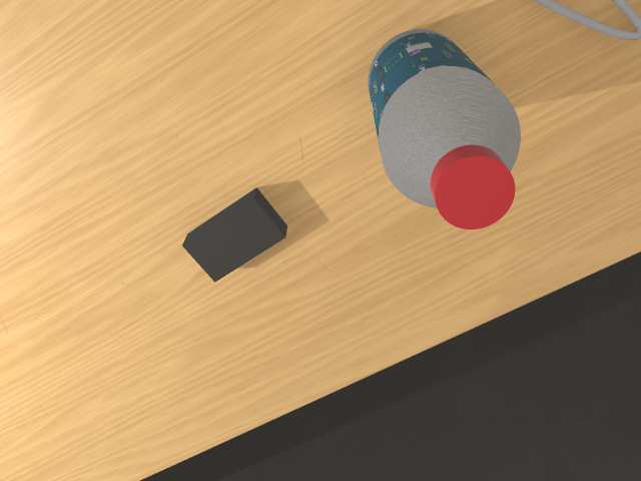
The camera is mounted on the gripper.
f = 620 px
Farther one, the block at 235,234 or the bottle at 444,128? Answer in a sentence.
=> Of the block at 235,234 and the bottle at 444,128, the one farther from the camera is the block.
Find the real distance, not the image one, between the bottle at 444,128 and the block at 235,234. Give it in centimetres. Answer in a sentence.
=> The block at 235,234 lies at a distance from the bottle at 444,128 of about 21.7 cm.
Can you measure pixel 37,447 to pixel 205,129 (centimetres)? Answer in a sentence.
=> The Euclidean distance from pixel 37,447 to pixel 205,129 measures 34.4 cm.
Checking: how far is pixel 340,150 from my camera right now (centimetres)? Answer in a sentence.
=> Pixel 340,150 is at a depth of 42.8 cm.
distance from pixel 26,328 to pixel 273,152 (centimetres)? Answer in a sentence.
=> In the real scene, pixel 26,328 and pixel 273,152 are separated by 25.3 cm, point to point.
